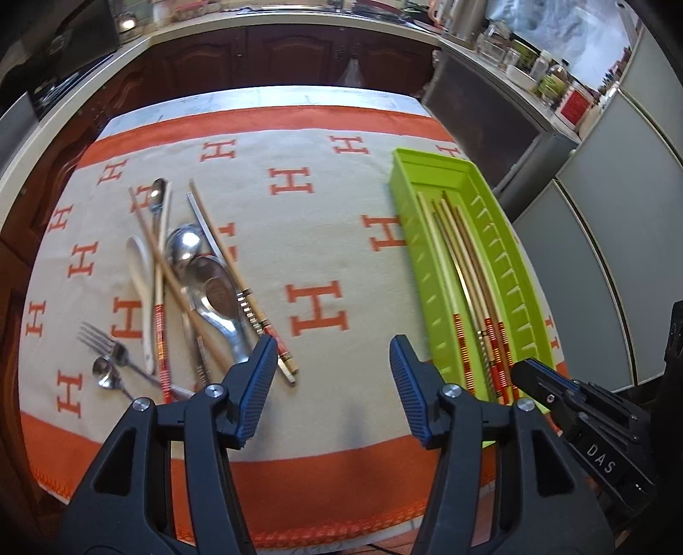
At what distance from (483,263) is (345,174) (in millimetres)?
190

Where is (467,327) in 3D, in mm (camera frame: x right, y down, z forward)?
(124, 56, 220)

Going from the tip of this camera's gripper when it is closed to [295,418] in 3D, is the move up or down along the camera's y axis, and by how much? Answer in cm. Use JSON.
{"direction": "down", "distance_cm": 7.5}

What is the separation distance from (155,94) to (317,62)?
606 mm

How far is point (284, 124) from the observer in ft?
1.085

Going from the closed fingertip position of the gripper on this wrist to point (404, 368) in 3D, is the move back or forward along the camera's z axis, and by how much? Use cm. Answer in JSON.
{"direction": "back", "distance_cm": 3.7}

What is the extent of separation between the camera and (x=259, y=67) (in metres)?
0.701

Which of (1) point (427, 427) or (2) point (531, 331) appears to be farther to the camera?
(2) point (531, 331)

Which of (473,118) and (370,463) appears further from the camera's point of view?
(473,118)

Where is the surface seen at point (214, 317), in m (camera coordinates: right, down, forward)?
(-0.096, 0.039, 0.191)

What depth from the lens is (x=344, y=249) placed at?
24.4 cm

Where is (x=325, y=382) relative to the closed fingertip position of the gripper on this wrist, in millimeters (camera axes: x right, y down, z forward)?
(-7, 51, 54)

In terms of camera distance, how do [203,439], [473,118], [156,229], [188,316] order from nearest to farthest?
[203,439], [188,316], [156,229], [473,118]

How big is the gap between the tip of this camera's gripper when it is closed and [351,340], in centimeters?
7.8

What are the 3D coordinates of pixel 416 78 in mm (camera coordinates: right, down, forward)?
(338, -783, 839)

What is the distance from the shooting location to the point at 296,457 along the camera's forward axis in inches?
6.04

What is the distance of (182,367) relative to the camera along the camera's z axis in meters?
0.170

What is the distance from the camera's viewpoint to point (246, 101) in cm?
36.3

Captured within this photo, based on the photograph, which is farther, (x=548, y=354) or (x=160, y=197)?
(x=160, y=197)

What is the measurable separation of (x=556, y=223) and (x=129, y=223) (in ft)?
2.699

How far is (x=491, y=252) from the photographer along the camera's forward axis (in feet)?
0.849

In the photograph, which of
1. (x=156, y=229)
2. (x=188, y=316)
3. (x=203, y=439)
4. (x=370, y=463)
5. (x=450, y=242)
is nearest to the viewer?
(x=203, y=439)

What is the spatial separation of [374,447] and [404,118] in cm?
46.6

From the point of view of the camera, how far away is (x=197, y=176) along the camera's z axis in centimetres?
26.3

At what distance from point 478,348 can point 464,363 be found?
0.082 feet

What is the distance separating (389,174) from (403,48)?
851 mm

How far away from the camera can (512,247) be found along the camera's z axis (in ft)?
0.747
